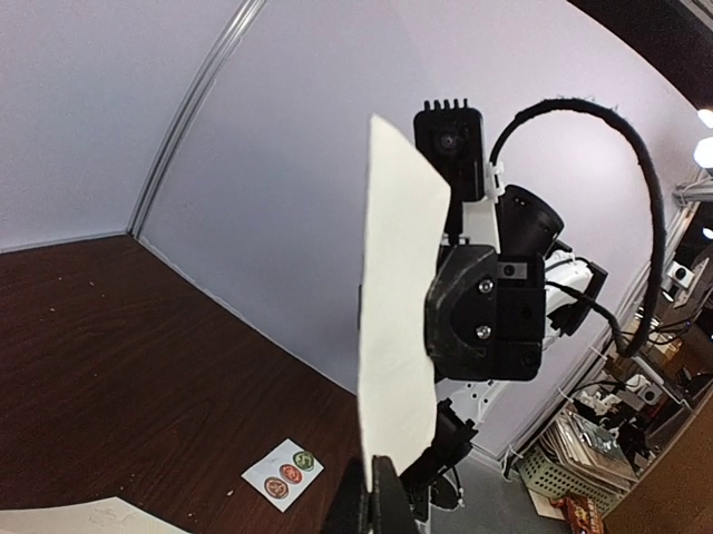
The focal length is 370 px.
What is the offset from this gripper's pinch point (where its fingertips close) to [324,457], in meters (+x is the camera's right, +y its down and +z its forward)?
(-0.062, 0.209, 0.410)

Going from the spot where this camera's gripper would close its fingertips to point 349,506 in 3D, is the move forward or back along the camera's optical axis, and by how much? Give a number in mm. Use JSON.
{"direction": "back", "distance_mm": 25}

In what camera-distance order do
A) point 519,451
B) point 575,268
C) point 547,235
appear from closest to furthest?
point 547,235, point 575,268, point 519,451

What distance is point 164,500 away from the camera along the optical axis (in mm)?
300

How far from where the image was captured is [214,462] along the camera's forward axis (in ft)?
1.263

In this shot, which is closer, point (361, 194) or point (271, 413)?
point (271, 413)

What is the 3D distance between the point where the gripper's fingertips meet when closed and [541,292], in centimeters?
13.0

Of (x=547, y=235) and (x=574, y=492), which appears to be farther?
(x=574, y=492)

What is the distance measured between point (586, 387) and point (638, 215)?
1.229 ft

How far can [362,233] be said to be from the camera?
2.346 ft

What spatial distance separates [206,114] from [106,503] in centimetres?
76.1

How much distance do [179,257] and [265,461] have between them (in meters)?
0.543

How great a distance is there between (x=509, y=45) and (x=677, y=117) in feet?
1.338

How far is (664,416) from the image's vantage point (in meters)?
2.345

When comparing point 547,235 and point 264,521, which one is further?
point 264,521

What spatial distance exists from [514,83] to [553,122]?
10.7cm

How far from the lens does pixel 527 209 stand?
0.248 metres

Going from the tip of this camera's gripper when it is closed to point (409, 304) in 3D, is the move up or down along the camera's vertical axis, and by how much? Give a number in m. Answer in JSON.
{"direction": "up", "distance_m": 0.046}

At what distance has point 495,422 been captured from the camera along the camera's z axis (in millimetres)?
738

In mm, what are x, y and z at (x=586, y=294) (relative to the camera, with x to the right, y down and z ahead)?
(294, 21, 442)

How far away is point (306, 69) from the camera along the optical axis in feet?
2.235

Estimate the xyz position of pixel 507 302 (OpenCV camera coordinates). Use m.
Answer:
(0.072, 0.012, 0.182)

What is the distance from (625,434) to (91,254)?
4.071m

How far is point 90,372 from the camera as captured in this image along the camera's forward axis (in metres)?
0.375

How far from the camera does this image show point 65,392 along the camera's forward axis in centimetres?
32.3

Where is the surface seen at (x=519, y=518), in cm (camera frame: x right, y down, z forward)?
(29.2, 45.8, 57.4)

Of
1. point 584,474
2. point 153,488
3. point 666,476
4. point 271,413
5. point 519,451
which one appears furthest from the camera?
point 666,476
